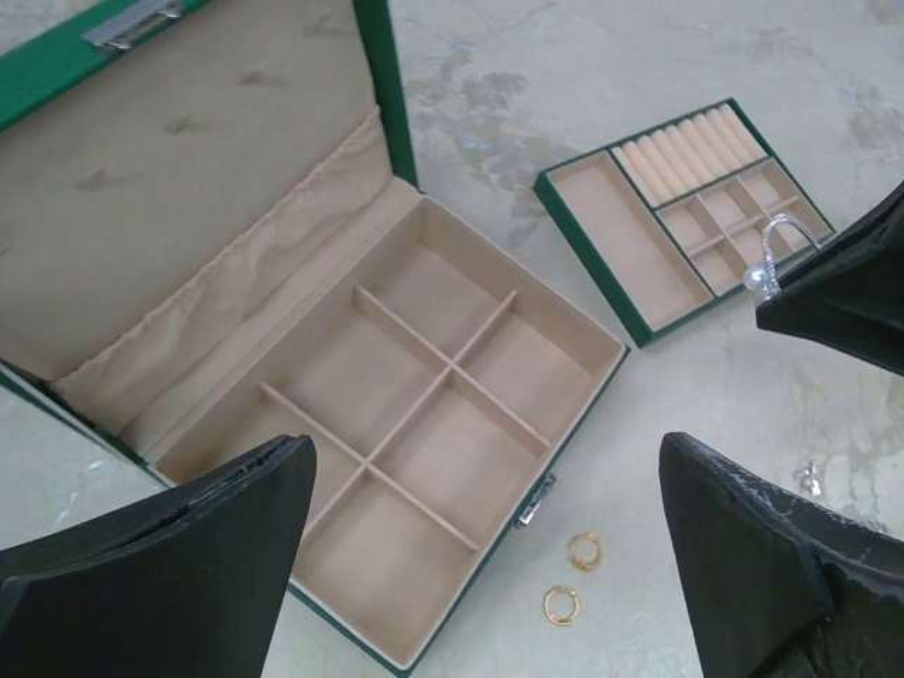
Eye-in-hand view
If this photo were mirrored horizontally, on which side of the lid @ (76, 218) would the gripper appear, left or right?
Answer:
Left.
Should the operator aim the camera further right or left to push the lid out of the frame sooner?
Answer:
Right.
